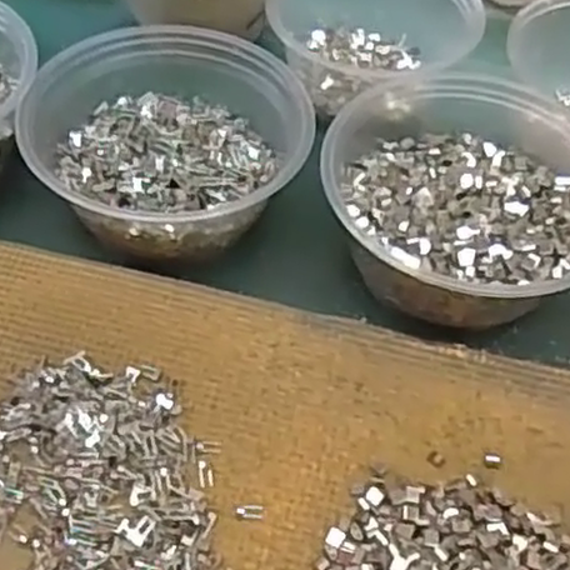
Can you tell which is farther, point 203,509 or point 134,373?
point 134,373

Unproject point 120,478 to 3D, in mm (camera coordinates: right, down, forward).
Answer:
(-65, 77, 339)

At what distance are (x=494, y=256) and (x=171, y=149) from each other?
0.536ft

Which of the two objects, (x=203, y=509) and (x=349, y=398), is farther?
(x=349, y=398)

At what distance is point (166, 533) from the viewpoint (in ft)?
1.075

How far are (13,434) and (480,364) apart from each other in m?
0.205

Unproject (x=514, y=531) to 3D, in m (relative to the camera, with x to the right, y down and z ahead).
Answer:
(0.087, 0.094, 0.335)

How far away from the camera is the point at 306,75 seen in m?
0.488

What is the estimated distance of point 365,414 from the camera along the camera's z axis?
37.4 cm

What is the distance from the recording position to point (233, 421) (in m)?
0.365

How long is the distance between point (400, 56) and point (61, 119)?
0.669 feet

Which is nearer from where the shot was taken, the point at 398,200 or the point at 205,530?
the point at 205,530

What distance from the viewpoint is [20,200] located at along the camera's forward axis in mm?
450

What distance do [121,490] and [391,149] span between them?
0.212 m

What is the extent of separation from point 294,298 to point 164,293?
0.064 m

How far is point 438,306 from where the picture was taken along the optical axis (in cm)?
38.9

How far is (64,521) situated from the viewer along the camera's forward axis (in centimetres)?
32.6

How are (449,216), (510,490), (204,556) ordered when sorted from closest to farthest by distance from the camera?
(204,556)
(510,490)
(449,216)

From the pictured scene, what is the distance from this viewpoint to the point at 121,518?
328 mm

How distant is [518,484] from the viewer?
36.2cm

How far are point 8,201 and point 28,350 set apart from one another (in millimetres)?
107

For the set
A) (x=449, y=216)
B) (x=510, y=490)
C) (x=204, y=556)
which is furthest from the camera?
(x=449, y=216)

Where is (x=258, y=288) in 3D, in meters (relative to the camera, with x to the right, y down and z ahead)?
(-0.013, 0.002, 0.426)
